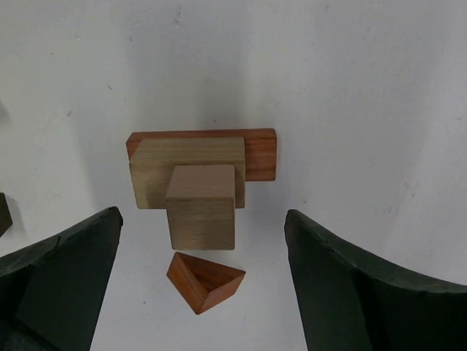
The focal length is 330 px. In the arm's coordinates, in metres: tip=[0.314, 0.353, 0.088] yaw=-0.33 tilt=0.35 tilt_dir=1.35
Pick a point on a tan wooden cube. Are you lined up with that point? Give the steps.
Tan wooden cube: at (200, 198)
Going straight down, the gripper lands at: (201, 214)
Error right in the picture ≈ 0.001 m
Error up in the picture ≈ 0.011 m
Picture right, in the arm's axes = (cos(yaw), sin(yaw)) = (cos(-0.33), sin(-0.33)) = (0.946, -0.324)
Picture up, in the arm's axes = (-sin(yaw), cos(yaw)) = (0.324, 0.946)
Move = error right × picture right + error up × picture up = 0.001 × (0.946, -0.324) + 0.011 × (0.324, 0.946) = (0.005, 0.010) m
New position = tip + move = (0.314, 0.353) + (0.005, 0.010) = (0.319, 0.363) m
Length of the move = √(0.005² + 0.010²) = 0.011 m
Lined up (within 0.02 m)? 0.011 < 0.02, so yes
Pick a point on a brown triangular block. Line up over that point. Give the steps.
Brown triangular block: at (205, 283)
Going straight down, the gripper lands at: (201, 214)
Error right in the picture ≈ -0.004 m
Error up in the picture ≈ -0.101 m
Picture right, in the arm's axes = (cos(yaw), sin(yaw)) = (cos(-0.33), sin(-0.33)) = (0.946, -0.324)
Picture up, in the arm's axes = (-sin(yaw), cos(yaw)) = (0.324, 0.946)
Move = error right × picture right + error up × picture up = -0.004 × (0.946, -0.324) + (-0.101) × (0.324, 0.946) = (-0.037, -0.094) m
New position = tip + move = (0.314, 0.353) + (-0.037, -0.094) = (0.277, 0.259) m
Length of the move = √((-0.037)² + (-0.094)²) = 0.101 m
Lined up before the move (within 0.02 m)? 0.101 ≥ 0.02, so no
